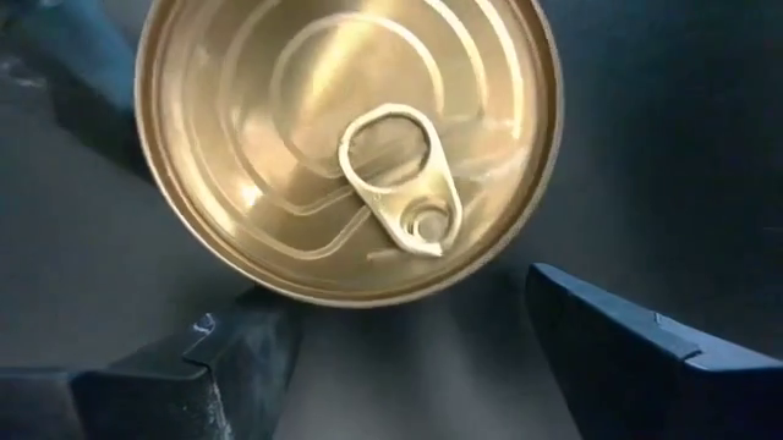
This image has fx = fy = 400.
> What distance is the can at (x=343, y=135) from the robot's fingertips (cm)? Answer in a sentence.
I'd put it at 4.8 centimeters.
